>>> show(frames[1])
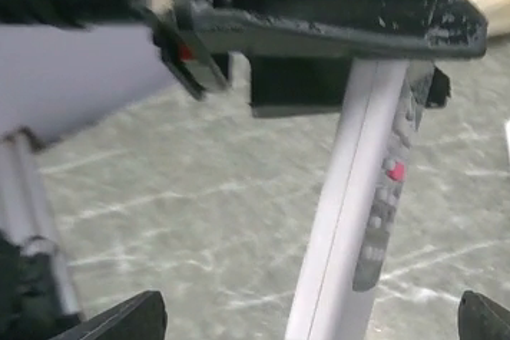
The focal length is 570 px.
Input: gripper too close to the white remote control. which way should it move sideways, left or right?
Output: left
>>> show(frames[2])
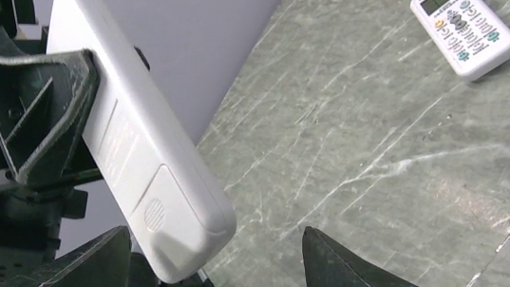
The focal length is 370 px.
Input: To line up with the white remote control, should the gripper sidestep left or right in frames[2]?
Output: right
